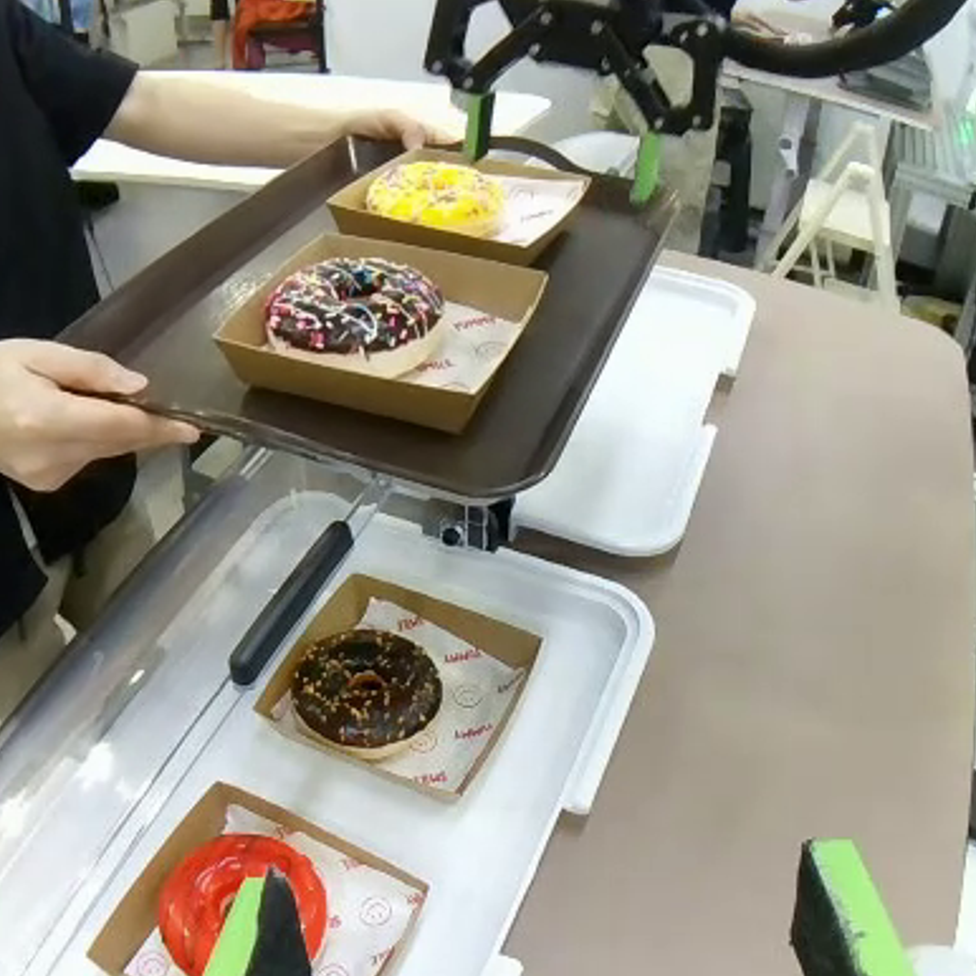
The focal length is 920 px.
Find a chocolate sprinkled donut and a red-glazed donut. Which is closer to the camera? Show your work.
Chocolate sprinkled donut: pixel (370, 694), depth ~ 55.9 cm
Red-glazed donut: pixel (195, 898), depth ~ 46.2 cm
Comparison: 46.2 < 55.9
Closer: red-glazed donut
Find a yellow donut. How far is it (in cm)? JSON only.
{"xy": [426, 190], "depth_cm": 55.9}
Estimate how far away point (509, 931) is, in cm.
48.7
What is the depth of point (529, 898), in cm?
50.5
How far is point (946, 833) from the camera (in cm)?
53.5
